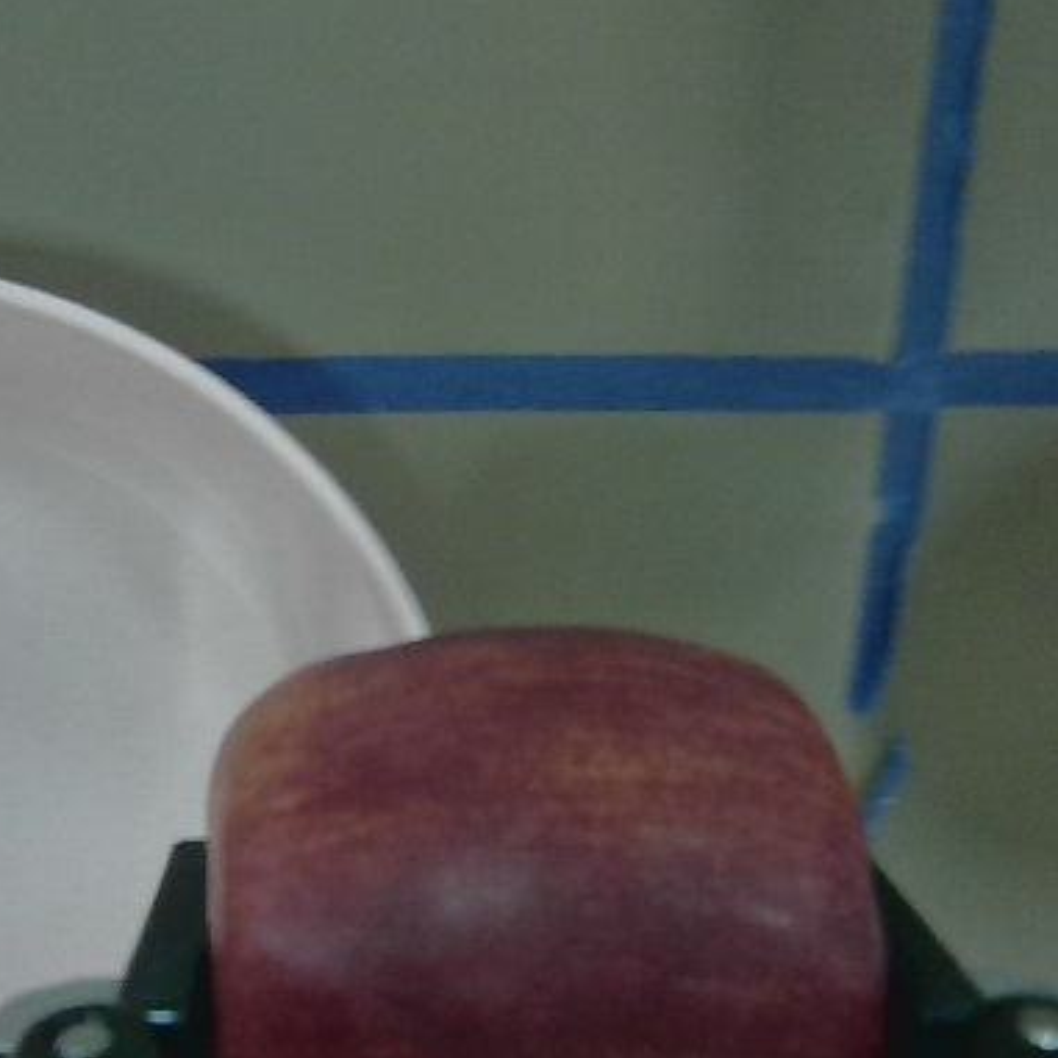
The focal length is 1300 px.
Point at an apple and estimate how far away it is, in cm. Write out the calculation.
Location: (545, 928)
Edge pixels: (212, 944), (881, 944)
Span in pixels = 881 - 212 = 669 px
Real span: about 6.3 cm
Distance = focal length * real span / span in pixels = 1300 * 6.3 / 669 = 12.2 cm
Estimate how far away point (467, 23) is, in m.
0.211
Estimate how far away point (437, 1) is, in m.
0.210
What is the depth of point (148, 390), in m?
0.197
